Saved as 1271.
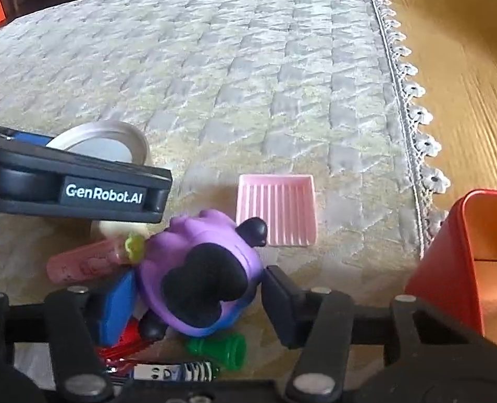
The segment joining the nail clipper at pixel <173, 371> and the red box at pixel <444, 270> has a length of 117 mm.
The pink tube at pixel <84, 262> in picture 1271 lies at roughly 164 mm from the camera.
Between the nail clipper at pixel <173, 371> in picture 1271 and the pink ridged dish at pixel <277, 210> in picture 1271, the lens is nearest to the nail clipper.
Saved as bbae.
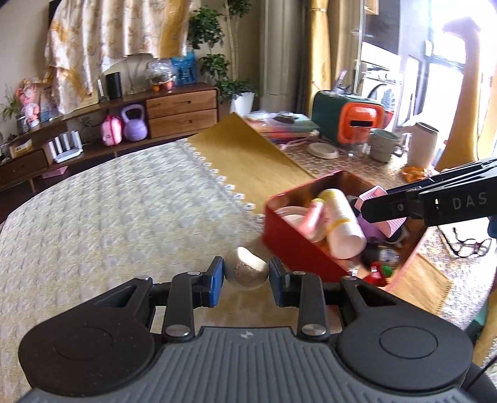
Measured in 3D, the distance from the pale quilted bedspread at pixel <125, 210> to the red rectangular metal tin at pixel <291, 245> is 287 mm.
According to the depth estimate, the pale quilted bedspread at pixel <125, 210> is 367 mm from the camera.
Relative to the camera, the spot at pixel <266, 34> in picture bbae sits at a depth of 1377 mm.
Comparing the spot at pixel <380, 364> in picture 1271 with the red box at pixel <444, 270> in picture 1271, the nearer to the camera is the red box at pixel <444, 270> in picture 1271.
